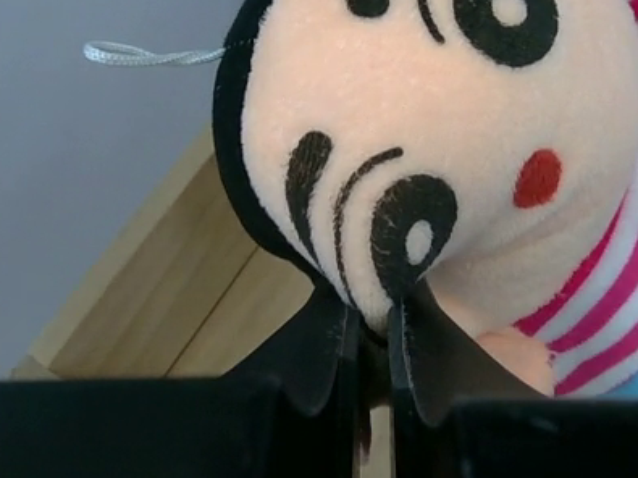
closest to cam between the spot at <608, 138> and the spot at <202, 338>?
the spot at <608, 138>

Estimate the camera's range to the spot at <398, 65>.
roughly 0.103 m

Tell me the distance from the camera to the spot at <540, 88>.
roughly 0.107 m

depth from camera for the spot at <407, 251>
roughly 0.104 m

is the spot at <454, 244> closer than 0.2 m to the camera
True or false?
true

